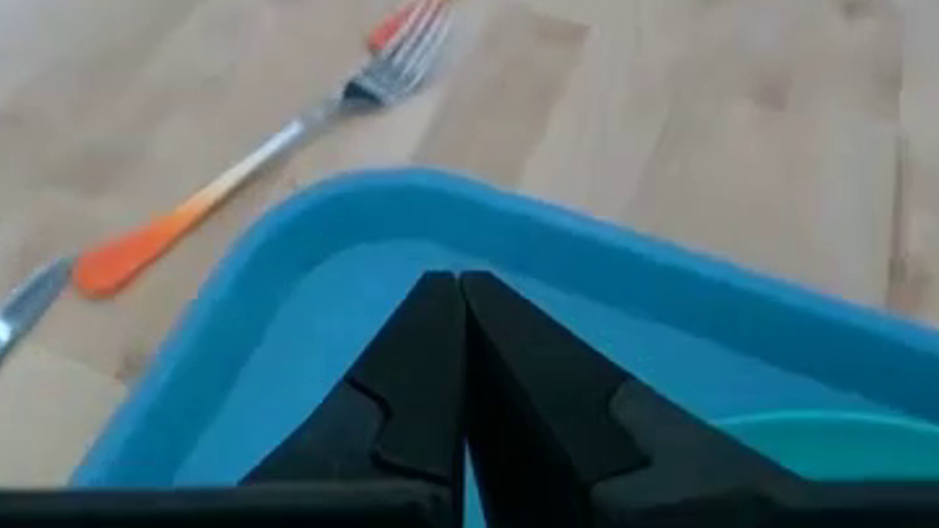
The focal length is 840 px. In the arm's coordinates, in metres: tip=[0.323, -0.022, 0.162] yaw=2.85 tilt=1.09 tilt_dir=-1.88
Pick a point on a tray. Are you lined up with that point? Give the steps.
Tray: at (747, 347)
Spot straight below the gripper: below the picture
Gap right in the picture ≈ 0.126 m
Gap up in the picture ≈ 0.087 m
Picture right, in the arm's axes = (cos(yaw), sin(yaw)) = (cos(2.85), sin(2.85)) = (-0.958, 0.287)
Picture up, in the arm's axes = (-sin(yaw), cos(yaw)) = (-0.287, -0.958)
Move = gap right · picture right + gap up · picture up = 0.126 · (-0.958, 0.287) + 0.087 · (-0.287, -0.958) = (-0.146, -0.047) m
Goal = tip + move = (0.323, -0.022) + (-0.146, -0.047) = (0.177, -0.069) m
Length of the move = √((-0.146)² + (-0.047)²) = 0.153 m
Lined up (within 0.02 m)? 0.153 ≥ 0.02, so no
